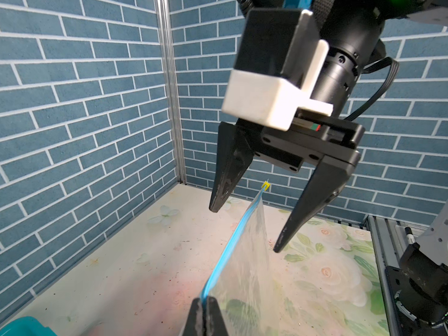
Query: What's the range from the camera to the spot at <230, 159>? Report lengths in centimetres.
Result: 18.1 centimetres.
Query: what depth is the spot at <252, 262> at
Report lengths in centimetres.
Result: Roughly 14.7 centimetres from the viewpoint.
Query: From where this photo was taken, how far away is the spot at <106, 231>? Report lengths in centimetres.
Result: Estimated at 62.1 centimetres.
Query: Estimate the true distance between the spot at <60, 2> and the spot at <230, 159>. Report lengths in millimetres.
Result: 557 millimetres
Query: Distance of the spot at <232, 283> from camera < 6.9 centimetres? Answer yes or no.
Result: No.
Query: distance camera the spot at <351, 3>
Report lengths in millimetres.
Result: It's roughly 174 millimetres from the lens.
